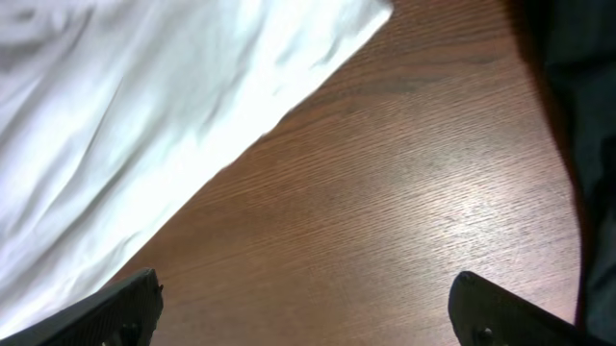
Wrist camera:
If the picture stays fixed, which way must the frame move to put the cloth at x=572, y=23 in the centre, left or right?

right

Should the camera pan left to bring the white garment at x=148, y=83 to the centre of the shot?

yes

